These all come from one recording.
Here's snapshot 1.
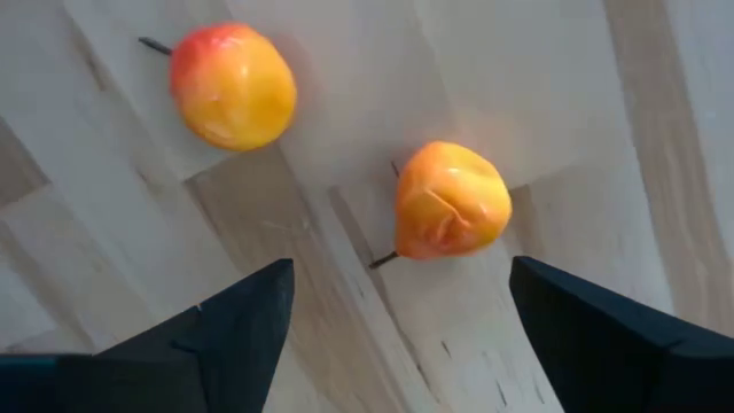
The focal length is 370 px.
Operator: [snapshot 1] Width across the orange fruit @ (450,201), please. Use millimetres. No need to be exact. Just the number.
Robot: 28
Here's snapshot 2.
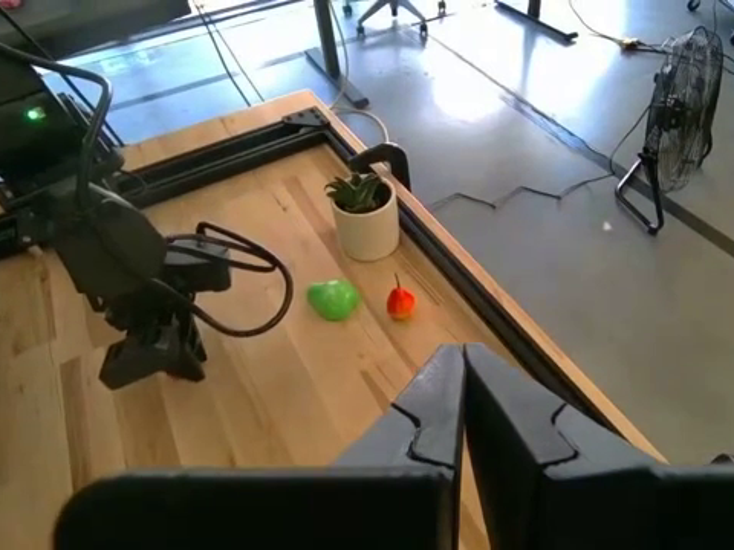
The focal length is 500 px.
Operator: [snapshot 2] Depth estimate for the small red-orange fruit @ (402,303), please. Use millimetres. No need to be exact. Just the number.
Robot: 527
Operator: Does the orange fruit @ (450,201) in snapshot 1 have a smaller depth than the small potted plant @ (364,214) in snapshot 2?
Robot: Yes.
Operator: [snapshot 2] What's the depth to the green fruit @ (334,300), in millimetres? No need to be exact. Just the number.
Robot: 538
